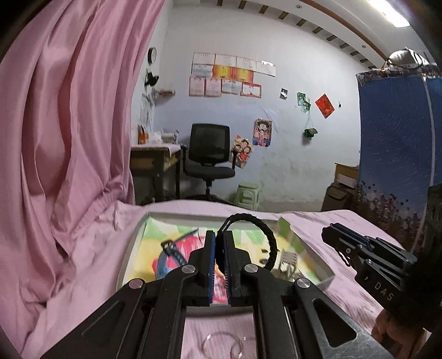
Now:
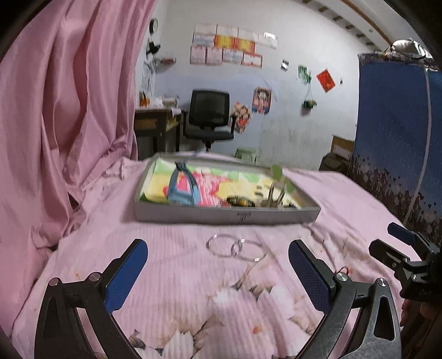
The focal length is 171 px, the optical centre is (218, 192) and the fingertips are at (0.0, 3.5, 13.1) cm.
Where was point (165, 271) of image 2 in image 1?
out of view
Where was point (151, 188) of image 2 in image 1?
[139, 261]
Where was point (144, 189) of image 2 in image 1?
[131, 263]
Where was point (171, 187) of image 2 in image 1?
[161, 263]
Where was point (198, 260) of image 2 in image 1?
out of view
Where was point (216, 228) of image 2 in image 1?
[213, 321]
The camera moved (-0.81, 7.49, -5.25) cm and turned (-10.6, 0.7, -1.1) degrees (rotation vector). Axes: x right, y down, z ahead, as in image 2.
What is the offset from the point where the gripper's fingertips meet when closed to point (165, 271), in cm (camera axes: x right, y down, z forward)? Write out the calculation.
Match in image 1: out of view, so can't triangulate
Depth ~ 15.1 cm
Right of the camera ~ -5.3 cm
Down from the camera ~ 7.9 cm
From the fingertips = (right, down, depth) - fingertips = (-5.3, 7.9, 15.1) - (0.0, 3.5, 13.1) = (-5.3, 4.4, 2.0) cm
If I closed now, would that point be between the fingertips? no
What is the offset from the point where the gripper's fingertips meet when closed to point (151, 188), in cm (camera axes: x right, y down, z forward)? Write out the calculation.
Match in image 1: (139, 261)
Lens distortion: too large to triangulate
Depth ~ 32.2 cm
Right of the camera ~ -13.3 cm
Down from the camera ~ -0.8 cm
From the fingertips = (right, down, depth) - fingertips = (-13.3, -0.8, 32.2) - (0.0, 3.5, 13.1) = (-13.3, -4.3, 19.1) cm
If I closed now, would that point be between the fingertips? no
